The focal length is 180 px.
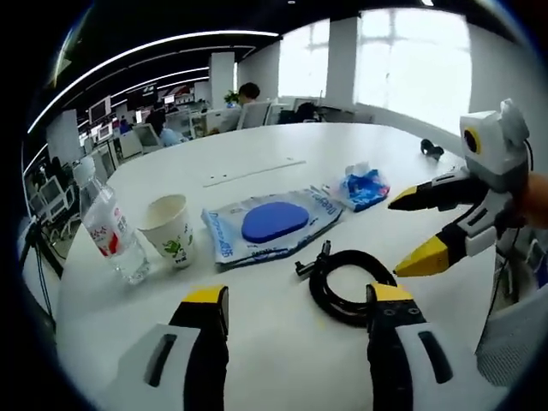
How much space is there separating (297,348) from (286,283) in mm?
80

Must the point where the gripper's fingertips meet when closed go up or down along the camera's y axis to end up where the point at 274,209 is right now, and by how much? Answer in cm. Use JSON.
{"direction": "up", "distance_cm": 5.4}

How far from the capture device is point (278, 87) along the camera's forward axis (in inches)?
148.85

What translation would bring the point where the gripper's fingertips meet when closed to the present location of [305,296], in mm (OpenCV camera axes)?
(18, 47, 67)

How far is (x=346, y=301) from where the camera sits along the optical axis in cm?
17.3

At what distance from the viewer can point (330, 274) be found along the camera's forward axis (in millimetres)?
217

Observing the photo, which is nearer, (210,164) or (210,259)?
(210,259)

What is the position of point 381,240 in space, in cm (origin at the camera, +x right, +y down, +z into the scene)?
(14.4, 4.6, 26.5)

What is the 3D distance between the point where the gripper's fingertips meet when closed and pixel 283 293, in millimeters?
83

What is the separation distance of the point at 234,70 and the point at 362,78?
164.37 inches

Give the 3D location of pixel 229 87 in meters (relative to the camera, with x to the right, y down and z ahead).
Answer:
(-1.896, -3.737, 4.317)

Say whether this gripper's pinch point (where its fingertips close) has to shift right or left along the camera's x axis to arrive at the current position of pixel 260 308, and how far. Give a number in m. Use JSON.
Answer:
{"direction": "left", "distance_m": 0.031}

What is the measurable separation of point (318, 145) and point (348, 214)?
42.6cm

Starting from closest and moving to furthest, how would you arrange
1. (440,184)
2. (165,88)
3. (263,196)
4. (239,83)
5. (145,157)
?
(440,184) < (263,196) < (145,157) < (165,88) < (239,83)

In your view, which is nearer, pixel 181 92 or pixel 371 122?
pixel 371 122

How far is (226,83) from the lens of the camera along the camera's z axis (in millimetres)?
4203

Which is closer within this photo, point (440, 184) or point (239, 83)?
point (440, 184)

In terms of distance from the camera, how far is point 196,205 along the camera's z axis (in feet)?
1.07

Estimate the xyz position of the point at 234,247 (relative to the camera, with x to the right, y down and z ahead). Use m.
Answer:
(-0.079, 0.050, 0.237)

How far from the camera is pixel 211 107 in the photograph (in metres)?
4.43

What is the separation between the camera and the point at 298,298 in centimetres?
18.9

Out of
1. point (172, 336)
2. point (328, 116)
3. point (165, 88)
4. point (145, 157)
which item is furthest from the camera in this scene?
point (165, 88)

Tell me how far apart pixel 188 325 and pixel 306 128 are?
102.3cm

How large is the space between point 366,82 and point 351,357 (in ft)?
9.89

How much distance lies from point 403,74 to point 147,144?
10.582 ft

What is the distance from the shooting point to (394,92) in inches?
69.58

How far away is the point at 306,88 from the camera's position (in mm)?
3116
